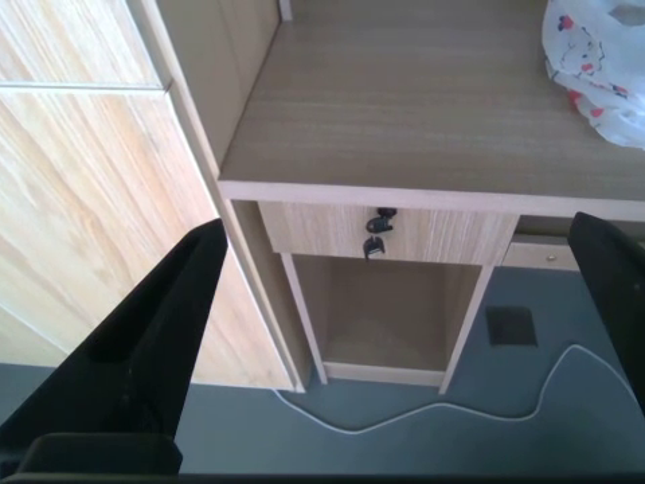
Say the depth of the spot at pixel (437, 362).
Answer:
94.7 centimeters
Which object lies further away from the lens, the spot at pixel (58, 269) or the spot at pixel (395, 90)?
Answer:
the spot at pixel (58, 269)
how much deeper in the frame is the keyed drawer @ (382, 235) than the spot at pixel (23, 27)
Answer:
15.3 centimeters
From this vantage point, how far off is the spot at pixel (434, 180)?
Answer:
44.8 centimeters
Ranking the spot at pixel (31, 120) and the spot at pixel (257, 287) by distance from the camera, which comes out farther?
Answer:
the spot at pixel (257, 287)
